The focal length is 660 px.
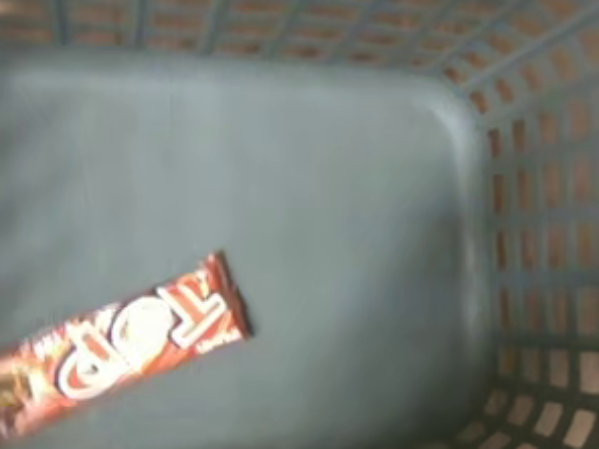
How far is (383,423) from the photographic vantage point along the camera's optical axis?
0.394 meters

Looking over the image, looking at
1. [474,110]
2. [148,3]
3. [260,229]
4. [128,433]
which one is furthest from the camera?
[474,110]

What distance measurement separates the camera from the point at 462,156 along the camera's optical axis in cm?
43.2

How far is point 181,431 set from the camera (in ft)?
1.191

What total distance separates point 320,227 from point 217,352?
9.6 cm

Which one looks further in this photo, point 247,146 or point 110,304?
point 247,146

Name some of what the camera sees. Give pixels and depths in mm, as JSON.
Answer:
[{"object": "red-brown candy bar", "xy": [73, 371], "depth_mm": 350}]

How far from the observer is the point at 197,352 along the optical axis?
37.0 centimetres

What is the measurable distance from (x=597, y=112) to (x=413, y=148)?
4.69 inches

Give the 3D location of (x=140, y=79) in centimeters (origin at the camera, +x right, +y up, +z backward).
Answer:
(-8.8, 8.1, -37.9)

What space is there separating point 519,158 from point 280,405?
8.16 inches

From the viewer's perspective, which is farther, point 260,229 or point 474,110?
point 474,110

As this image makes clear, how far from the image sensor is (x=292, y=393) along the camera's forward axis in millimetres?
383

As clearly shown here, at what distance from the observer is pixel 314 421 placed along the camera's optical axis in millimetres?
384

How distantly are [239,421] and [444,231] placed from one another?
17.5cm

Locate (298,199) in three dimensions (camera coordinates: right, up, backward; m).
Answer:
(0.000, 0.015, -0.398)

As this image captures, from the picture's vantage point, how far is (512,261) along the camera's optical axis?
40.2 centimetres

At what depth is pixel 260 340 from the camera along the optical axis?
0.382 meters
